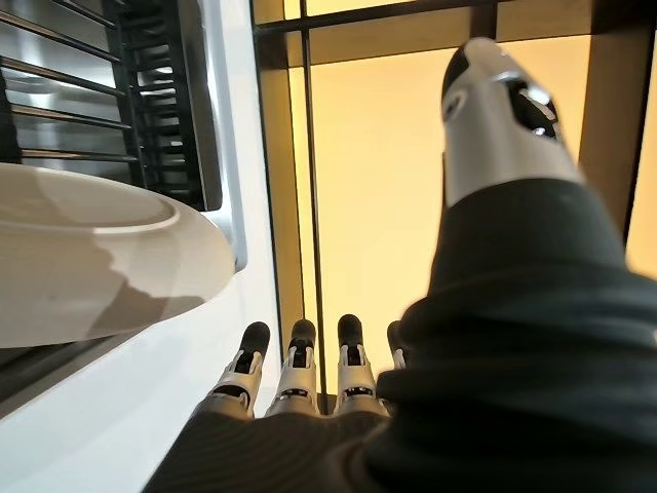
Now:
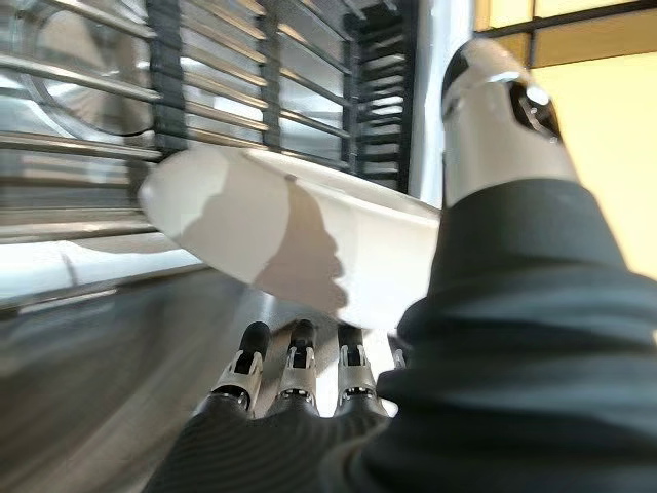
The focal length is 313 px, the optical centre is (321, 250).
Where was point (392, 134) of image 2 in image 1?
[177, 125]
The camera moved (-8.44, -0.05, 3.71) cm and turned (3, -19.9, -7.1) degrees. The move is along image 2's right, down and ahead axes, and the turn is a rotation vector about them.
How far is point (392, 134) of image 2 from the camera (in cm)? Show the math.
In image 1: (177, 125)
Lens distortion: small
Without the rotation = (177, 125) rotated by (-3, 19.9, 7.1) degrees = (309, 144)
Shift in x = 309 − 392 = -83 px
Pixels from centre = 309 − 321 = -12 px
Depth = (focal length × move right − pixels from centre × move ahead) ÷ shift = (313 × (-8.44) − (-12) × 3.71) ÷ (-83) = (-2641.72 − (-44.52)) ÷ (-83) = -2597.2 ÷ (-83) = 31.3 cm
